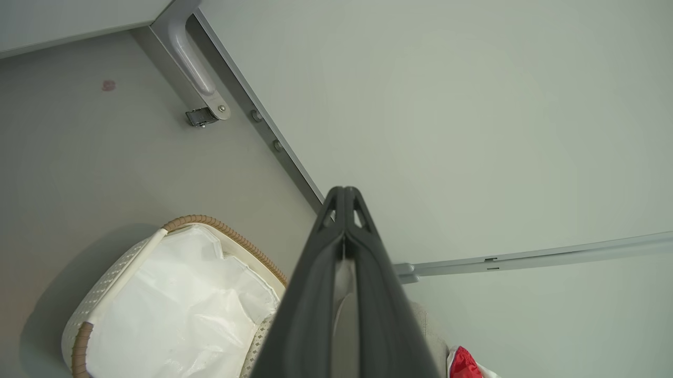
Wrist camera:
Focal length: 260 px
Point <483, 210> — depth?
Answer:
About 672mm.
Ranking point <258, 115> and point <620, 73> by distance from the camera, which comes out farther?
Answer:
Point <258, 115>.
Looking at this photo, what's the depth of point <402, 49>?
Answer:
About 486mm.
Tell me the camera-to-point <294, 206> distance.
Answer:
About 775mm.
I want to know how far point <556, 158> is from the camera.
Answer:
About 537mm.
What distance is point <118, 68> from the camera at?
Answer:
About 442mm.
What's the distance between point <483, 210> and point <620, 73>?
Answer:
About 383mm.
